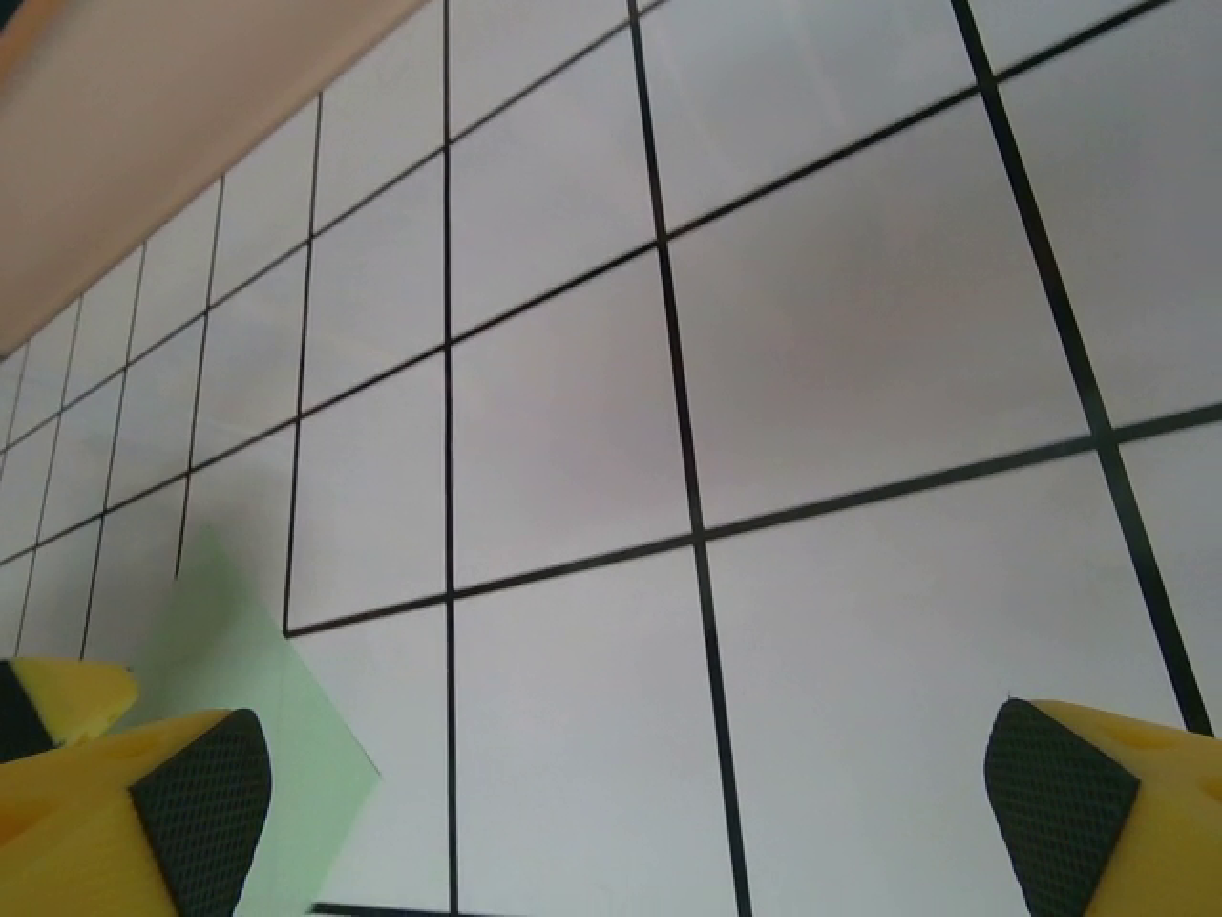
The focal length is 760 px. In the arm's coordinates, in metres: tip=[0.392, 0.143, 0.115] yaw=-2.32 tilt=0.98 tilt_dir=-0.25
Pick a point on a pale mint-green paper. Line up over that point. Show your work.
Pale mint-green paper: at (214, 654)
Where the gripper would land: (887, 742)
Error right in the picture ≈ -0.298 m
Error up in the picture ≈ 0.041 m
Picture right, in the arm's axes = (cos(yaw), sin(yaw)) = (cos(-2.32), sin(-2.32)) = (-0.681, -0.732)
Picture up, in the arm's axes = (-sin(yaw), cos(yaw)) = (0.732, -0.681)
Move = error right · picture right + error up · picture up = -0.298 · (-0.681, -0.732) + 0.041 · (0.732, -0.681) = (0.233, 0.190) m
Goal = tip + move = (0.392, 0.143) + (0.233, 0.190) = (0.625, 0.333) m
Distance to move = √(0.233² + 0.190²) = 0.301 m
Lined up already (within 0.02 m)? 0.301 ≥ 0.02, so no
